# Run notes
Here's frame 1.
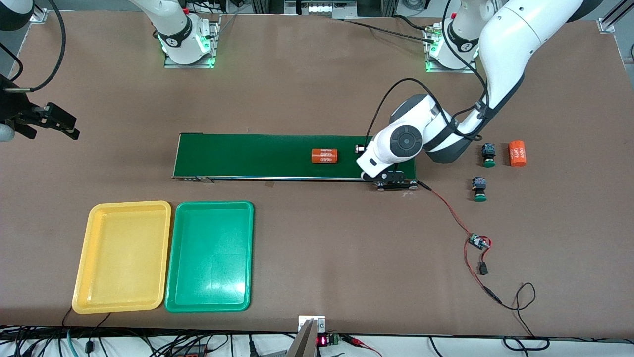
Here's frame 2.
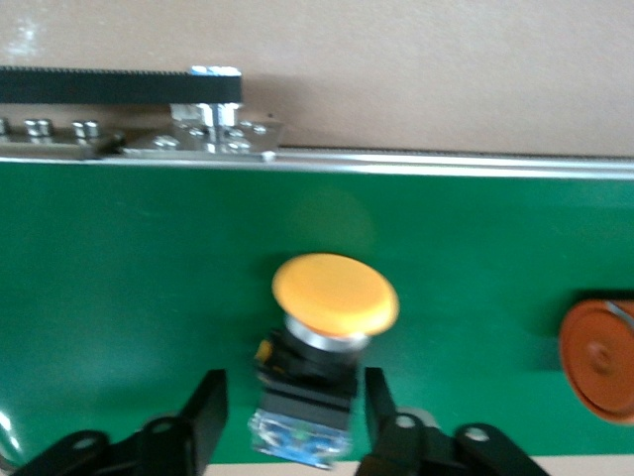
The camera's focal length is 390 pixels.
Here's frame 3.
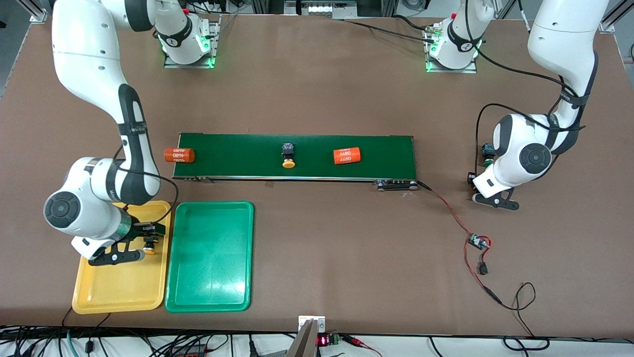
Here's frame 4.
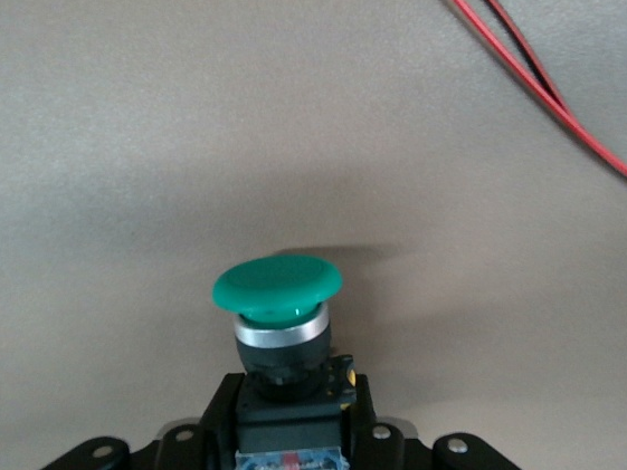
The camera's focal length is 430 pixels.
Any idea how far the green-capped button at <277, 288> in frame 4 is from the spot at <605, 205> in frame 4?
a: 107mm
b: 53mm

a

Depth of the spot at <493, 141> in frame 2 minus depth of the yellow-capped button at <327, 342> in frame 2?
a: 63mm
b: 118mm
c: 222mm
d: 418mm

a

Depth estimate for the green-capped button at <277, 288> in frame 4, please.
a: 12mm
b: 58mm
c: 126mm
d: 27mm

c

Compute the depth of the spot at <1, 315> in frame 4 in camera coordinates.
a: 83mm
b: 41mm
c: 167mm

c

